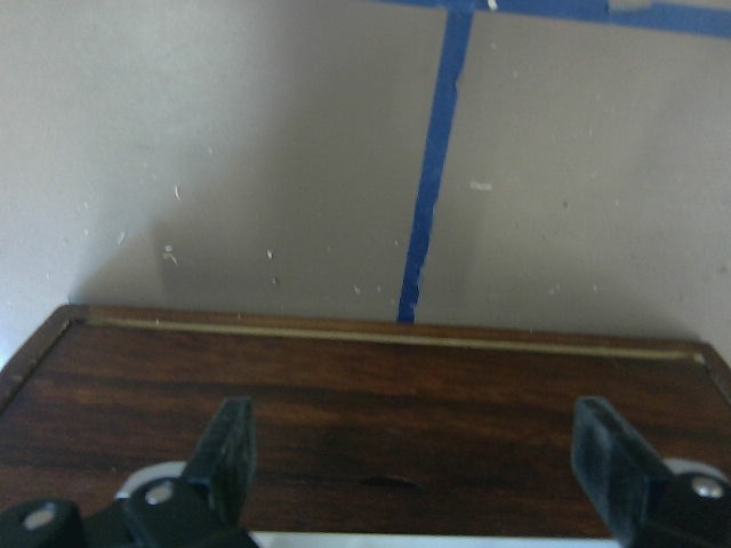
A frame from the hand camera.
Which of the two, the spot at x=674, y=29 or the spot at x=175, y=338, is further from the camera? The spot at x=175, y=338
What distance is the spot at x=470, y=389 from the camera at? 9.9 inches
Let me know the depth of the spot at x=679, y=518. 3.4 inches
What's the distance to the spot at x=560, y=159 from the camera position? 9.3 inches
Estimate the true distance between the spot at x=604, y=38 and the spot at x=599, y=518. 7.2 inches
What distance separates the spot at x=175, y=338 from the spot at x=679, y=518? 9.3 inches
